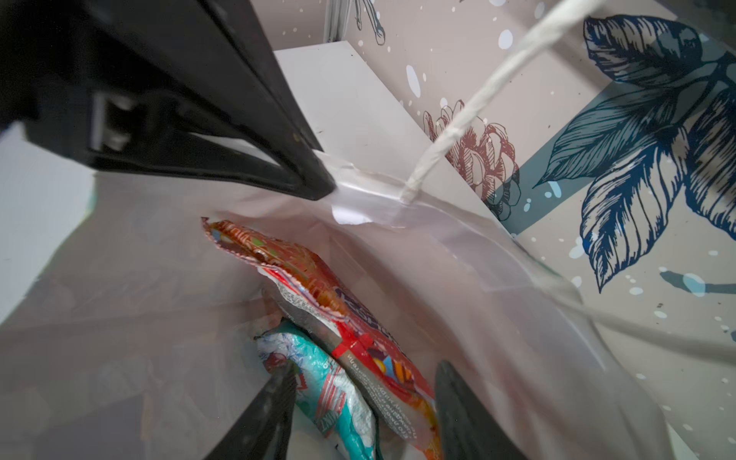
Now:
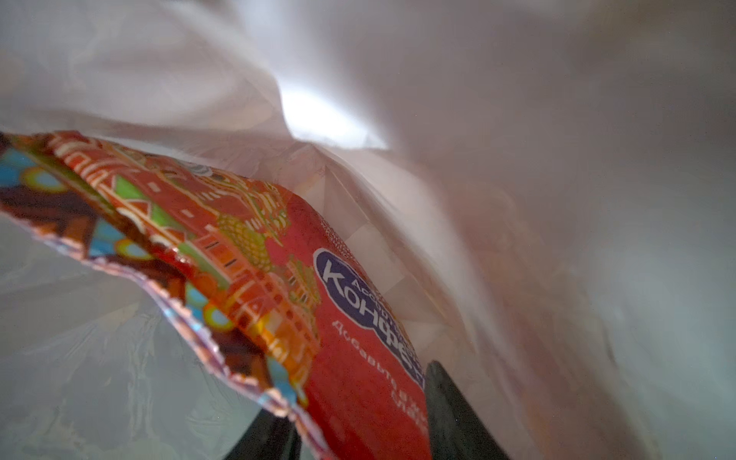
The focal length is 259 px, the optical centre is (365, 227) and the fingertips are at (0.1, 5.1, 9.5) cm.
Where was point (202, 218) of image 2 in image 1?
[287, 254]
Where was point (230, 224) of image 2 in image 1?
[298, 257]
